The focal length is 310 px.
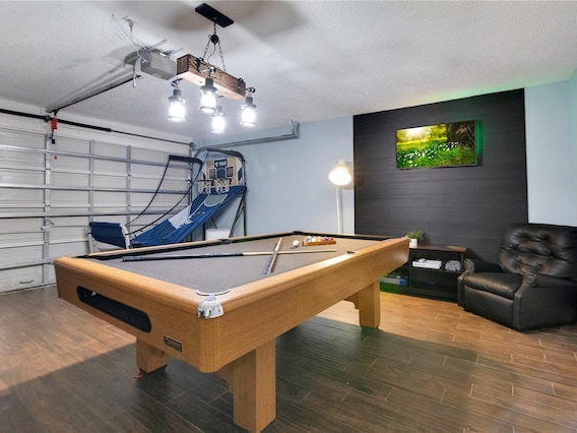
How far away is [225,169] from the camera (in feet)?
20.5

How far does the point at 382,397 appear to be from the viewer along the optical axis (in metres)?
1.86

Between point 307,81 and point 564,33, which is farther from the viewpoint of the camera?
point 307,81

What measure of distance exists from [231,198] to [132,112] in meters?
2.16

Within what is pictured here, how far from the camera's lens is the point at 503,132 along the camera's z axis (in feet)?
12.5

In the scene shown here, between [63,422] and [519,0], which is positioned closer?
[63,422]

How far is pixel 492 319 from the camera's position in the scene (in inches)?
122

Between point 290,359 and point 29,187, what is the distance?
178 inches

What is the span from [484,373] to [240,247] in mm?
2025

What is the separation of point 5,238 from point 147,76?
3.17 meters

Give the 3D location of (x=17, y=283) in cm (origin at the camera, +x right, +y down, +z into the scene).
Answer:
(-390, 96, 438)

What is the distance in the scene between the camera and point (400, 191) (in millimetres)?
4495

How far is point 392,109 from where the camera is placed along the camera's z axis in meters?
4.53

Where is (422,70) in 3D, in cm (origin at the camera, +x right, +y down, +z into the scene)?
(139, -152, 320)

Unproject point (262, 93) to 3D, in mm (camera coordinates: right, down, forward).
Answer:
(-328, -1562, 3871)

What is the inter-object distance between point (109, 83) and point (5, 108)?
6.18 feet

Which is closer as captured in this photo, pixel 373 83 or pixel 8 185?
pixel 373 83

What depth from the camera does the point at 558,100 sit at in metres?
3.49

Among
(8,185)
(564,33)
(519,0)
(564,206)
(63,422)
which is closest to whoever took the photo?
(63,422)

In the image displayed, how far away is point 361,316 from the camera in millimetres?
2989

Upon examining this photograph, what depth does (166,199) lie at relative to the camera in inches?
248

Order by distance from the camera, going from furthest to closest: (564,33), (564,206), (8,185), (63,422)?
(8,185) → (564,206) → (564,33) → (63,422)

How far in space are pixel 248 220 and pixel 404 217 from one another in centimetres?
302
